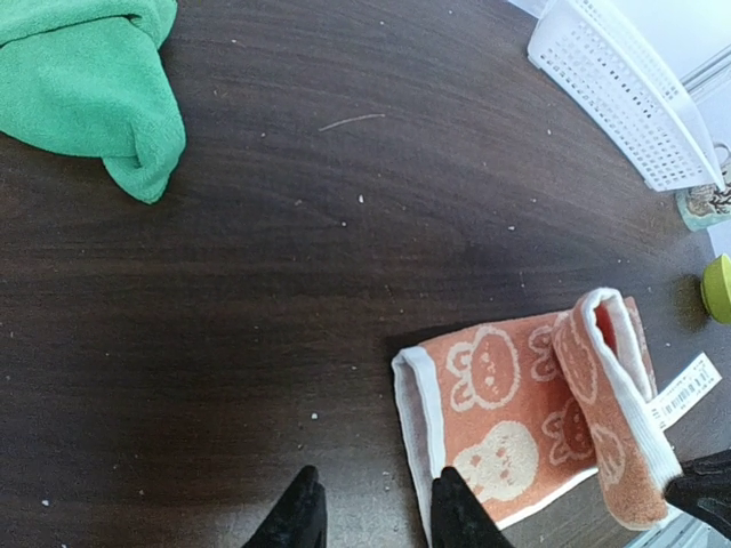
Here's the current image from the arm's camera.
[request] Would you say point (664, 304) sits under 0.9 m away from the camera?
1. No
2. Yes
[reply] 2
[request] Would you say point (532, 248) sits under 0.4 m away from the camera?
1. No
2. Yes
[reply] 2
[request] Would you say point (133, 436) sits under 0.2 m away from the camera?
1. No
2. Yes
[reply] 2
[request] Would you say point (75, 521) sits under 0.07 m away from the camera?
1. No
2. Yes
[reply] 1
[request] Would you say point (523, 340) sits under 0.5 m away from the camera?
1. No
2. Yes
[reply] 2
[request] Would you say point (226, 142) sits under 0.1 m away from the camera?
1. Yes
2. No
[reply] 2
